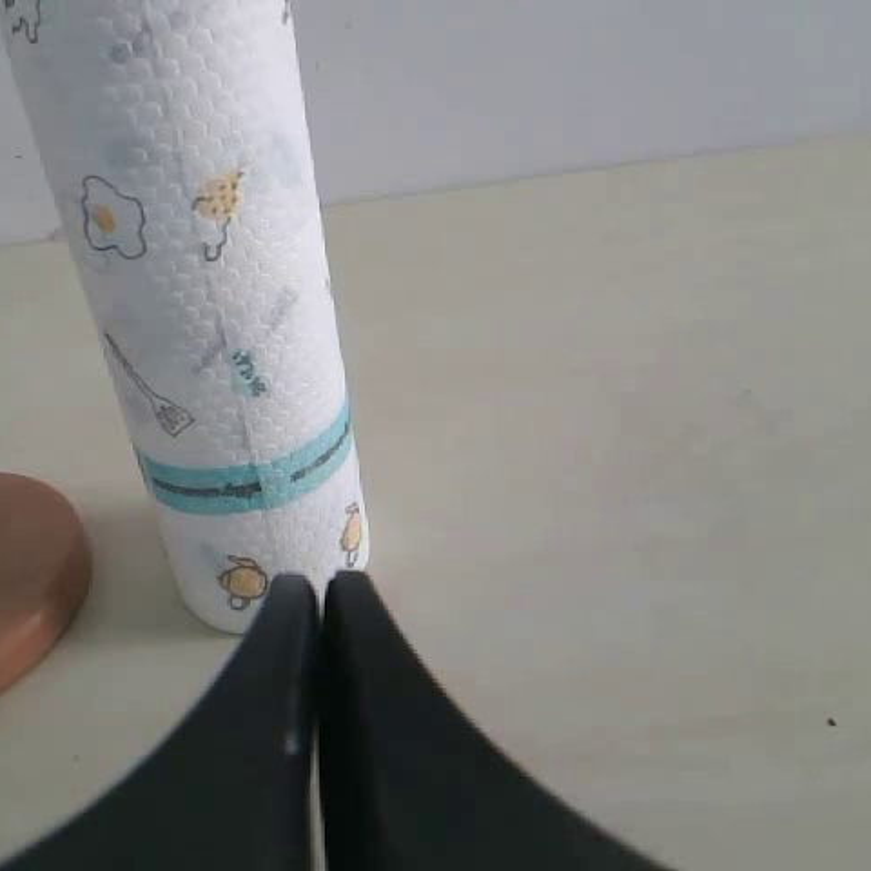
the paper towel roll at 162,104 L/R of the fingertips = left
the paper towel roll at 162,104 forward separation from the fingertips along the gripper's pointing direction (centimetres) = 15
